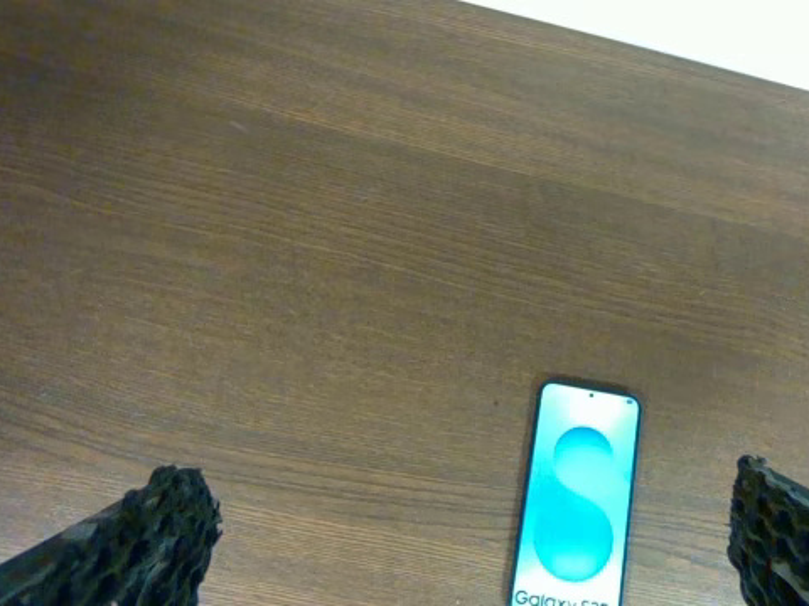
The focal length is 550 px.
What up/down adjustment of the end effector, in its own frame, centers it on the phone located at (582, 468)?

200 millimetres down.

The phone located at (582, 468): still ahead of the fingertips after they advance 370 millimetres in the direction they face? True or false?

False.

